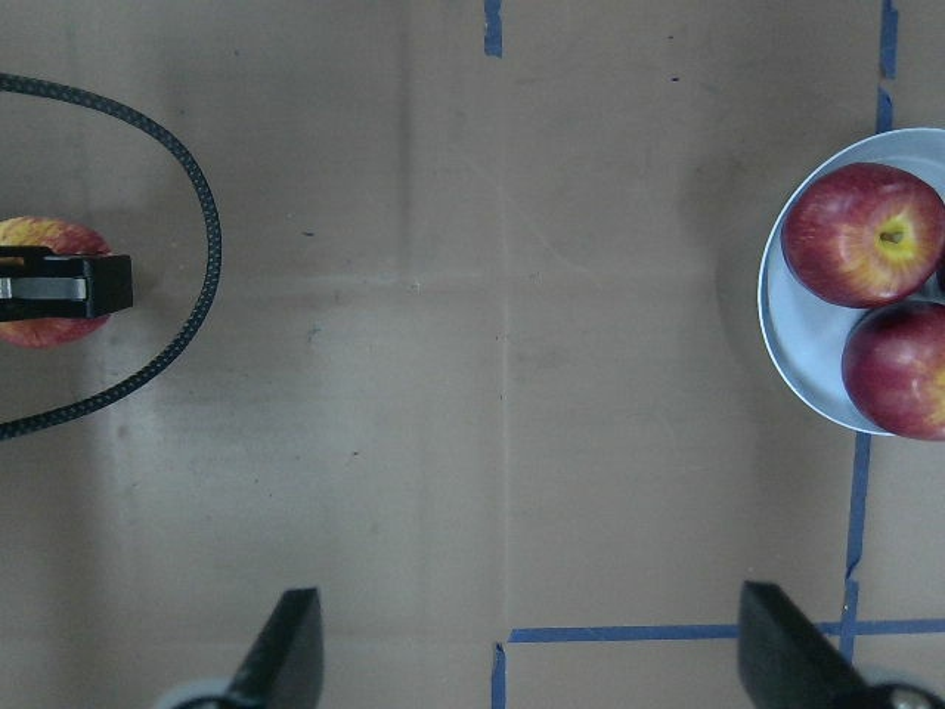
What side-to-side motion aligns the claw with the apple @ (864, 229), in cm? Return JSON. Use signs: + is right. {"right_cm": 18.7}
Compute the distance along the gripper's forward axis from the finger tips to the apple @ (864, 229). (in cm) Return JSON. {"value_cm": 20.6}
